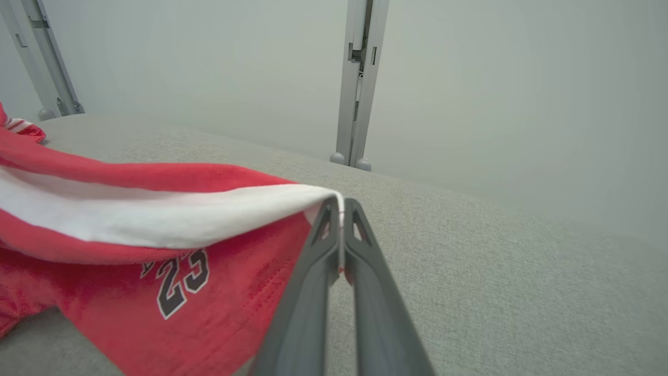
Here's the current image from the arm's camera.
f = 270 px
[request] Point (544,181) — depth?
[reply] ~58.5 centimetres.
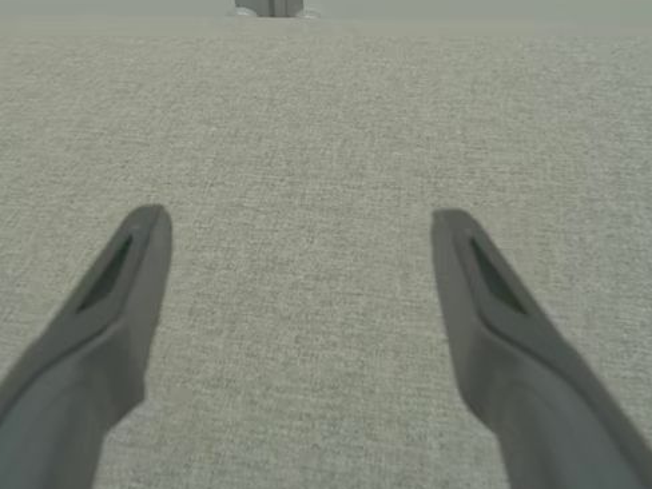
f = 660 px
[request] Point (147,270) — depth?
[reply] ~9.3 centimetres.
